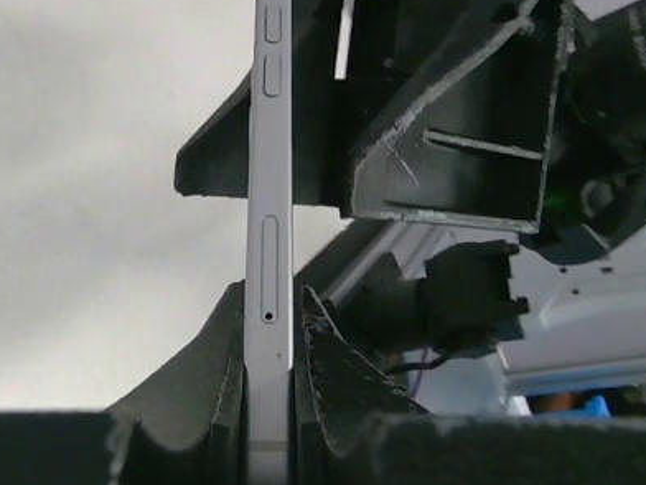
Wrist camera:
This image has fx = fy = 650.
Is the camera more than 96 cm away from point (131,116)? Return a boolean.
False

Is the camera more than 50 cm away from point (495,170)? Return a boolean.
False

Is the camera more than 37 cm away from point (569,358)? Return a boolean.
True

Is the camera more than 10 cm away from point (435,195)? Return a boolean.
True

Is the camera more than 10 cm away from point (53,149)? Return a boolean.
True

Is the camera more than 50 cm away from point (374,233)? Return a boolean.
True

